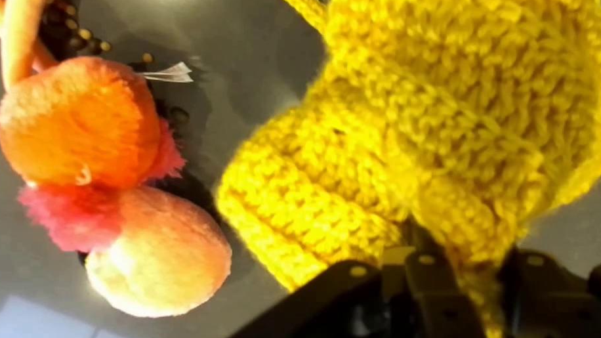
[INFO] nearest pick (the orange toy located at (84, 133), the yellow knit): The yellow knit.
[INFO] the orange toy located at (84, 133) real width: 84 mm.
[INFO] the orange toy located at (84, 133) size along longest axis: 152 mm.
